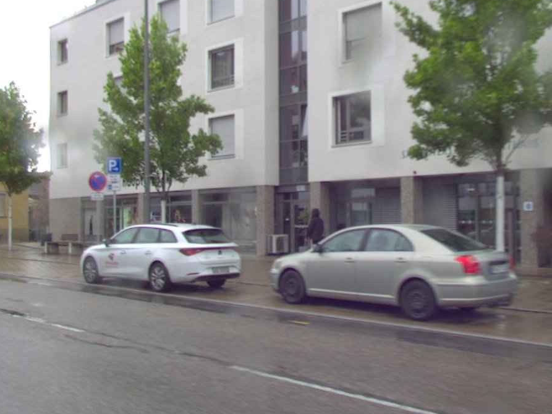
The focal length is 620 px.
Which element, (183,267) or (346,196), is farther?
(346,196)

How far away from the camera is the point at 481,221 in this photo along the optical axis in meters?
20.0

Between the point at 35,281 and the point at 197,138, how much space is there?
8466 millimetres

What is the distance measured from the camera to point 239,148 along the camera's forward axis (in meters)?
26.4

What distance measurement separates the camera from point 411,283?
9.35m

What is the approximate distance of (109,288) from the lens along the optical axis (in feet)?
47.1

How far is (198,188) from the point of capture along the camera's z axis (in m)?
28.2

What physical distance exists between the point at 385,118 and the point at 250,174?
692 centimetres

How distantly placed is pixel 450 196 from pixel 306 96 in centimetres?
754

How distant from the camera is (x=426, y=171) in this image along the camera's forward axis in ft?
66.1

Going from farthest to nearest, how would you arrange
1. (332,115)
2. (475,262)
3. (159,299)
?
(332,115)
(159,299)
(475,262)

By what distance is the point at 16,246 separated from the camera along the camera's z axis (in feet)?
123

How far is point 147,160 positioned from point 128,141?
0.90 m

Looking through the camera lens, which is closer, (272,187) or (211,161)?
(272,187)

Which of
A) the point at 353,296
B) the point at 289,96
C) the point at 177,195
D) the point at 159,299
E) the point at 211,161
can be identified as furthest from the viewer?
the point at 177,195

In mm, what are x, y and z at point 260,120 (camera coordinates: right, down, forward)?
(-603, -3460, 25532)

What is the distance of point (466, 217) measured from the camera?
2018cm

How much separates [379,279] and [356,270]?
1.60 ft

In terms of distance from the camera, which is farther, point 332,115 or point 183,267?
point 332,115

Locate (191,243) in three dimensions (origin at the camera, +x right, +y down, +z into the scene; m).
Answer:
(-1.73, 0.74, 12.95)

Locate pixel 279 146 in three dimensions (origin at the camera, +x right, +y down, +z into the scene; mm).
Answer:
(168, -2468, 26015)

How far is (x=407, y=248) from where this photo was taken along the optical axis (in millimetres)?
10743

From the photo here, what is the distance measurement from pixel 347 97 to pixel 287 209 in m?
6.01
